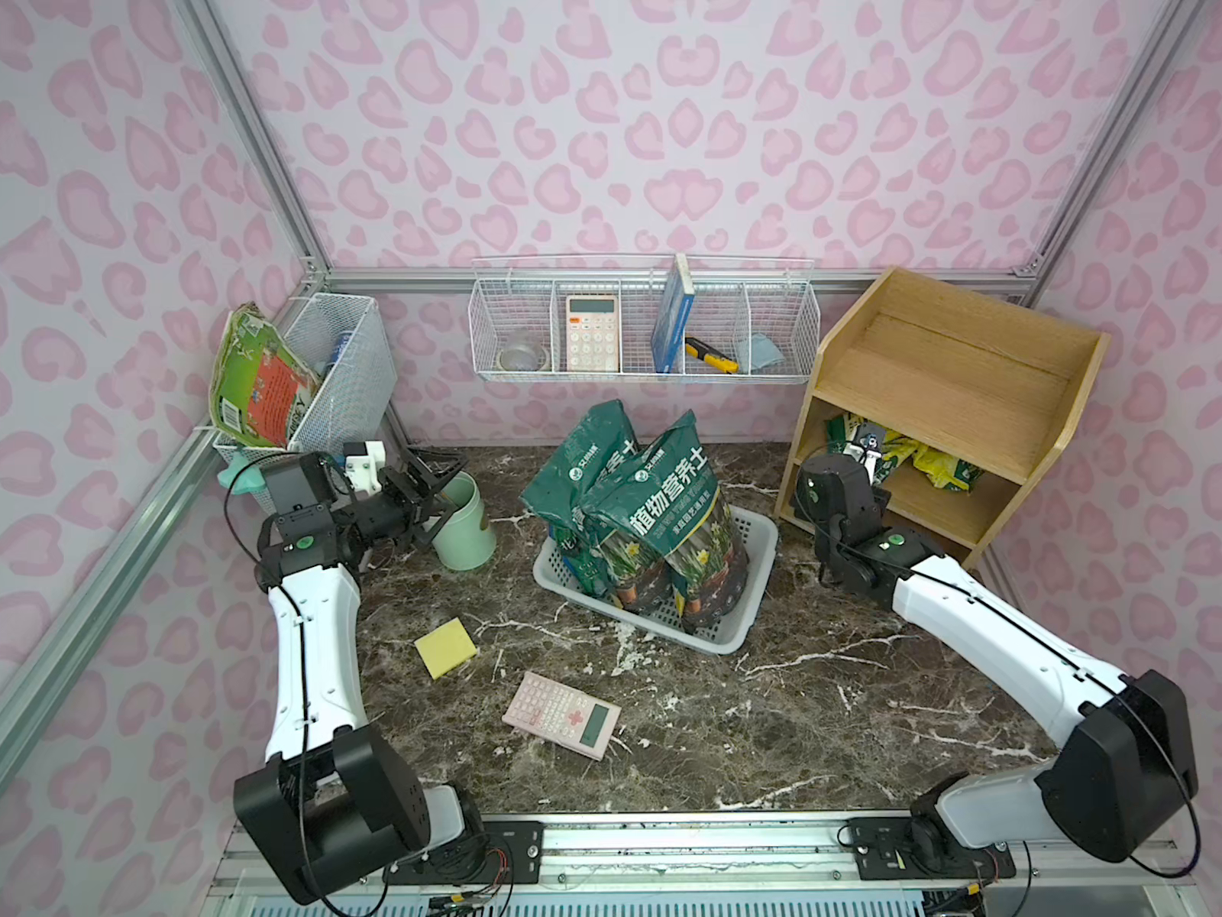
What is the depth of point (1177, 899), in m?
0.719
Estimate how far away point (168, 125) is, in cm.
67.3
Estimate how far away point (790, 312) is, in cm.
99.3
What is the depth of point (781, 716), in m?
0.863
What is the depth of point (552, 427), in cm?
124.8
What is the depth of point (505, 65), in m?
0.766
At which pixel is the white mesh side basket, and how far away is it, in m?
(354, 354), 0.890 m
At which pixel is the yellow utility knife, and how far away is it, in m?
(718, 358), 0.982 m
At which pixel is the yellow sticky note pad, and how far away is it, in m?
(441, 650), 0.936 m
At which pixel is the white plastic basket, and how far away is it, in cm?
(758, 531), 98.3 cm
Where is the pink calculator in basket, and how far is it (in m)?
(593, 341), 0.965 m
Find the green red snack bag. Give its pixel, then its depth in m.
(258, 387), 0.743 m
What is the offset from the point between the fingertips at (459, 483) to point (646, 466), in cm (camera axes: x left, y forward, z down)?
-25.1, 7.4, -2.5
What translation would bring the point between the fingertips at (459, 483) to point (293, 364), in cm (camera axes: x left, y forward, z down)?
25.3, 5.1, -17.1
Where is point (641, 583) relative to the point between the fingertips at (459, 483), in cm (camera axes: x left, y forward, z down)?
-24.3, 11.9, 15.4
